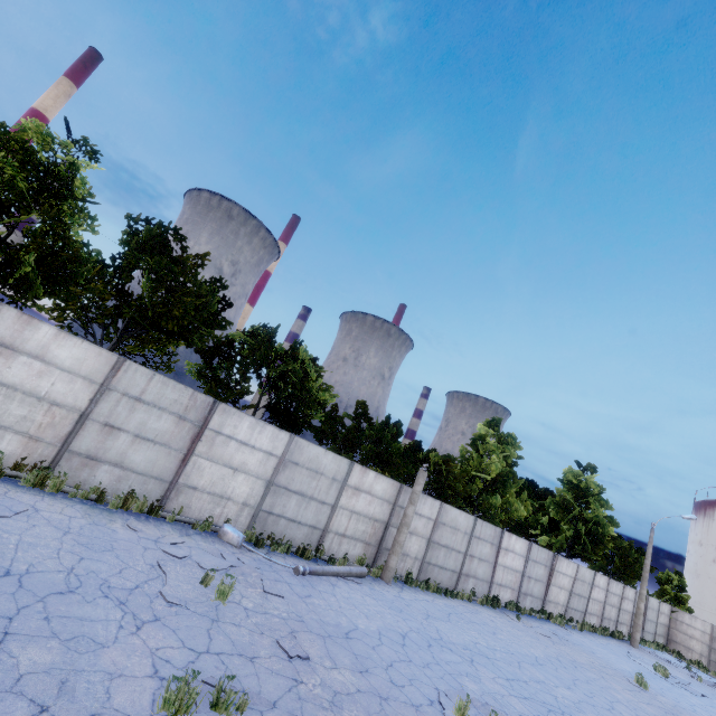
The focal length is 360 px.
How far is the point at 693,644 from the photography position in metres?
32.4

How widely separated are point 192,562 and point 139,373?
559cm

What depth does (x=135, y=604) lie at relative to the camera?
20.2 feet

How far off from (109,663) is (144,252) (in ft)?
44.7

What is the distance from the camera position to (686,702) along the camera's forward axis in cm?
1652

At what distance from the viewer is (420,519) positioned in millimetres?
16844

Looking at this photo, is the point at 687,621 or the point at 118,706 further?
the point at 687,621

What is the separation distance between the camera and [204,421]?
1175cm

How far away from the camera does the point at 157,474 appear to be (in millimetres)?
10984

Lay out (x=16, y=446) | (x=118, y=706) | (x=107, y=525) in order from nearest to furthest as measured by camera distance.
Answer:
(x=118, y=706)
(x=107, y=525)
(x=16, y=446)

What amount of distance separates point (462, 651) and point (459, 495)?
1110cm

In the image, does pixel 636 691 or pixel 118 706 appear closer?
pixel 118 706

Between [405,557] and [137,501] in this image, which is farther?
[405,557]

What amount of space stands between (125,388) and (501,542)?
2032cm

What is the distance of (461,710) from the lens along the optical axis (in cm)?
710

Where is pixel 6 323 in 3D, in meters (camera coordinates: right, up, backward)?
(-9.02, 0.87, -9.18)

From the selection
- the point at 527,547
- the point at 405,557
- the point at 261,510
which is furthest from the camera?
the point at 527,547

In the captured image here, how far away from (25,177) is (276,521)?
15284 millimetres

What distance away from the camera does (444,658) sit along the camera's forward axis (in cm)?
955

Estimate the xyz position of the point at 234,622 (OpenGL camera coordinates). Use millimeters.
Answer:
(-2389, -5113, -6918)

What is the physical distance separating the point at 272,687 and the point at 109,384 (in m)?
8.69

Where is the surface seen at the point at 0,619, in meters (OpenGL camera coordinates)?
(-4.66, -3.40, -4.66)

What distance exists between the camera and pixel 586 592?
2520 cm
